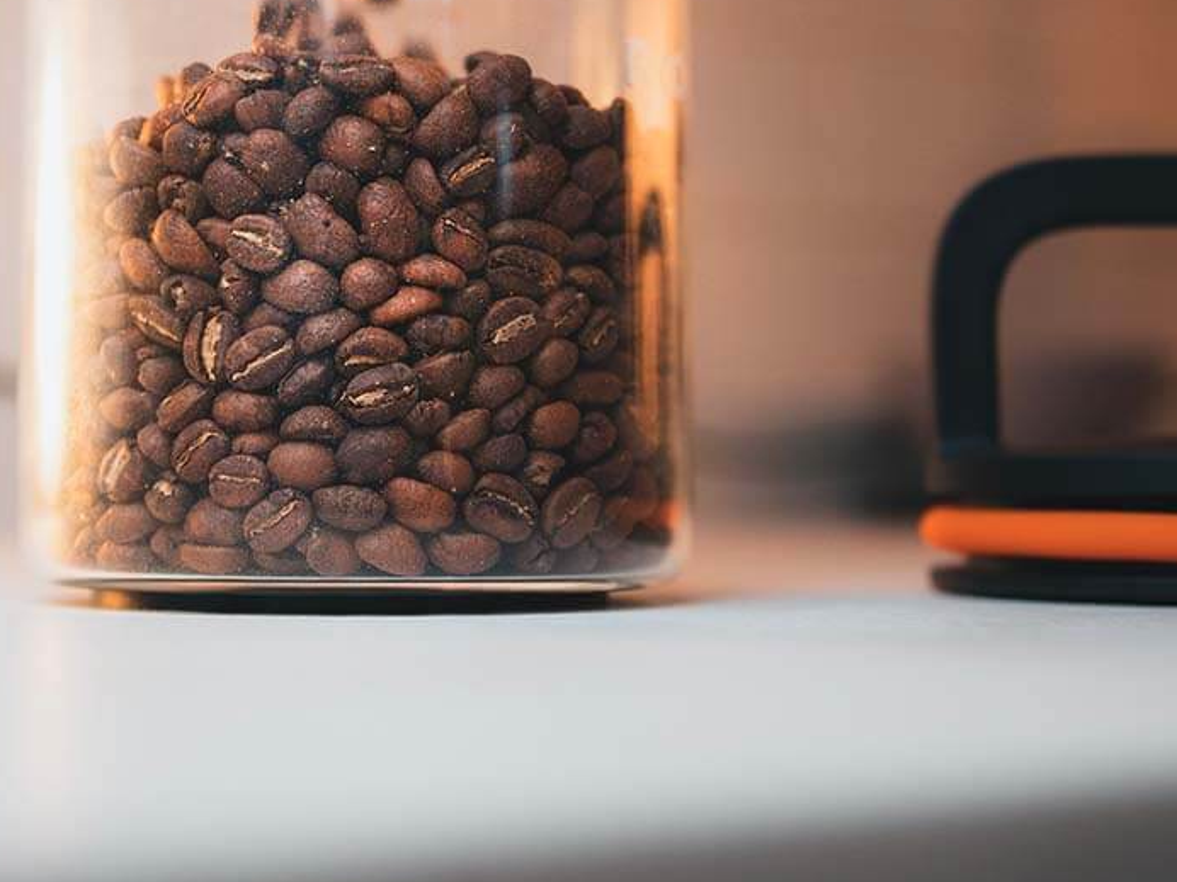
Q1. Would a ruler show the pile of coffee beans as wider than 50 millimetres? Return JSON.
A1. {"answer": true}

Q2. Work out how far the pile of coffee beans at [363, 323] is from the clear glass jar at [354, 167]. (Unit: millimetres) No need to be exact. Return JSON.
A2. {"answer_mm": 26}

